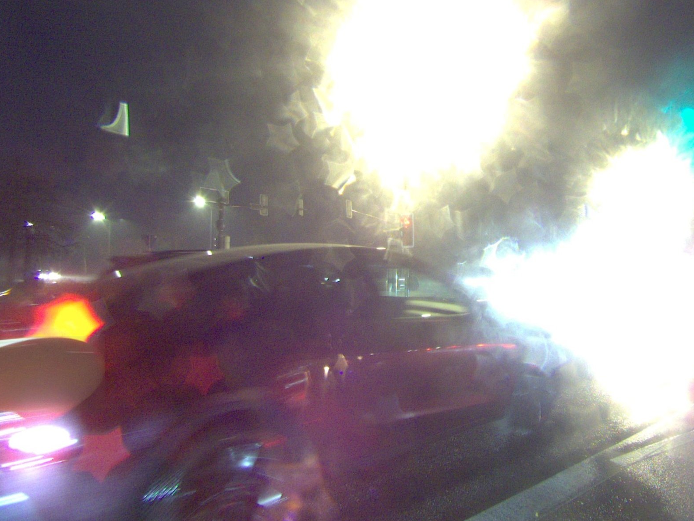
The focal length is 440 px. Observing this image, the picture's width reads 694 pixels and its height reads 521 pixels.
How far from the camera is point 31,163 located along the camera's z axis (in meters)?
39.5

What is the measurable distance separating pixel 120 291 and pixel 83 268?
29 centimetres

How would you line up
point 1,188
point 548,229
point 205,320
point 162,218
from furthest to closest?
point 162,218, point 548,229, point 1,188, point 205,320

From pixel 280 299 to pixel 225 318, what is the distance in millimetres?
579

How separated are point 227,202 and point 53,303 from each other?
26.0m

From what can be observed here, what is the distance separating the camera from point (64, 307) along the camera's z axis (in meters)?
2.03

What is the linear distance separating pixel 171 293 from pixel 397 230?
50.3 ft

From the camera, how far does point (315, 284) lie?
2.75m

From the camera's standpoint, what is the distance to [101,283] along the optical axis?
2232mm

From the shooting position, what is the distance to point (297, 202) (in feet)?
105

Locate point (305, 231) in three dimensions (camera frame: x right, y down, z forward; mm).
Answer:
(-5017, -3416, 53646)

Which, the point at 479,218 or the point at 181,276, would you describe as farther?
the point at 479,218

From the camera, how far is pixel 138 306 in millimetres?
2235

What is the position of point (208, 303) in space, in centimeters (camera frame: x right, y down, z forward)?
(-72, 22, 232)

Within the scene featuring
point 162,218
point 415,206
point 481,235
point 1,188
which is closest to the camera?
point 415,206

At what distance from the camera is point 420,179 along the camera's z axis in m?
17.1

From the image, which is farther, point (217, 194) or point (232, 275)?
point (217, 194)

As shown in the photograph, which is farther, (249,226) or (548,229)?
(249,226)

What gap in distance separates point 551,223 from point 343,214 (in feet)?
75.3

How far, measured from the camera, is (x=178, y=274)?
2332 millimetres

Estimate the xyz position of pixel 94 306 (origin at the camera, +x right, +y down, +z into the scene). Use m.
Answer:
(-1.16, 0.20, 2.07)

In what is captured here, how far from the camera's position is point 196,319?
145 inches

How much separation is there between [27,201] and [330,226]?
2985 cm
